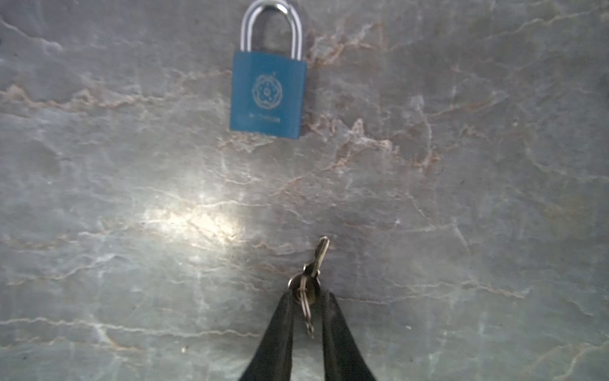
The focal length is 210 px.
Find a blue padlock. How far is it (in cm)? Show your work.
Position in the image: (269, 77)
Edge pixels: (233, 63), (306, 71)
Apparent span = sqrt((306 - 233)^2 + (71 - 63)^2) = 73 px
Actual span ≈ 2.4 cm
Distance from the camera = focal length * actual span / apparent span = 210 * 2.4 / 73 = 6.9 cm
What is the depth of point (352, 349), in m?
0.064
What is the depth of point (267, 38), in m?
0.078
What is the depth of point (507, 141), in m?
0.089
